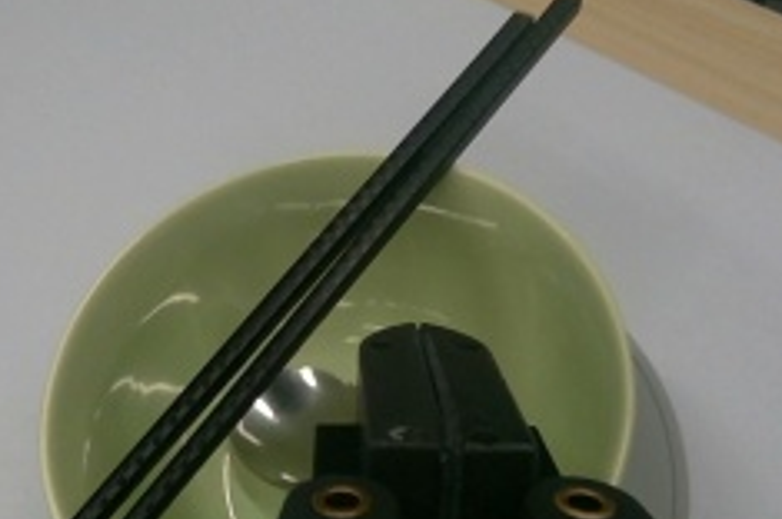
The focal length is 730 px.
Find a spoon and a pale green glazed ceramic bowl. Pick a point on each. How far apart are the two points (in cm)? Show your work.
Spoon: at (307, 400), depth ≈ 20.0 cm
Pale green glazed ceramic bowl: at (480, 271), depth ≈ 18.5 cm
Difference across the image ≈ 5.7 cm
Depth difference = 20.0 - 18.5 = 1.5 cm
Total distance = √(difference across the image² + depth difference²) = √(5.7² + 1.5²) = 5.9 cm
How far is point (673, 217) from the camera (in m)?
0.248
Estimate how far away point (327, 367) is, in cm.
20.8
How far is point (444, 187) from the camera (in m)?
0.179
